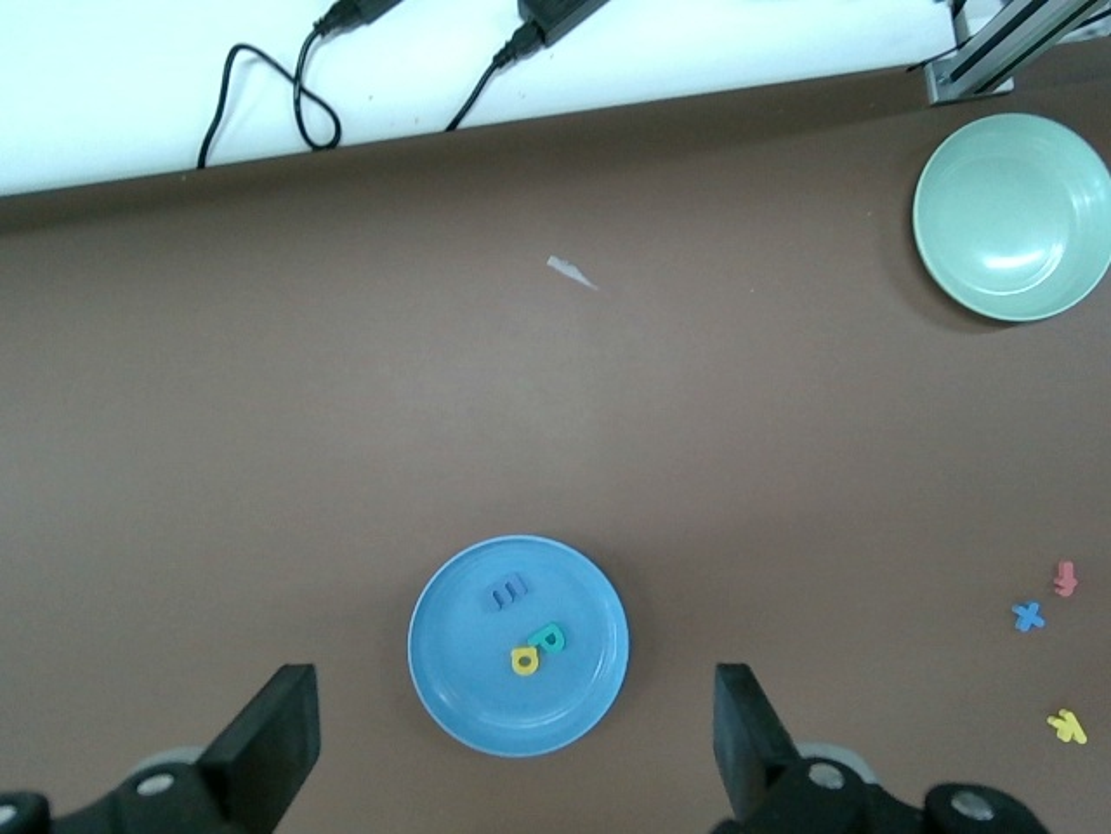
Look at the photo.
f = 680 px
Q: how wide would u say the blue plate at (511, 586) is
[A] 41.2 centimetres
[B] 19.6 centimetres
[C] 9.3 centimetres
[D] 86.8 centimetres
A: B
Q: Tell me how far into the scene the blue plate at (511, 586) sits, measured from the camera.
[A] 62.2 centimetres
[B] 43.5 centimetres
A: A
